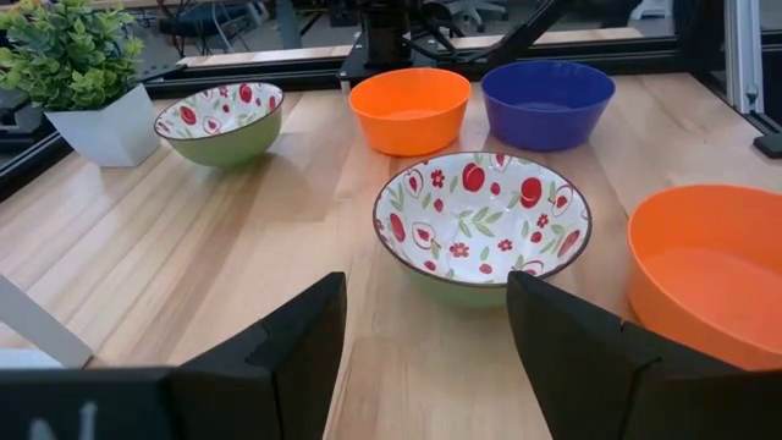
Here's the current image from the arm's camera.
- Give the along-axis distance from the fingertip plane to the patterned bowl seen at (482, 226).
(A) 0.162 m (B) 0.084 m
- A
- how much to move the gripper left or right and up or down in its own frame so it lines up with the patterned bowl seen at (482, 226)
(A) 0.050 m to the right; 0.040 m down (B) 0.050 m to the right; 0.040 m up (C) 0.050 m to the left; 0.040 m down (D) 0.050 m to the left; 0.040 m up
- A
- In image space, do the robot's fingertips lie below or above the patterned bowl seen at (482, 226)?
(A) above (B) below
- B
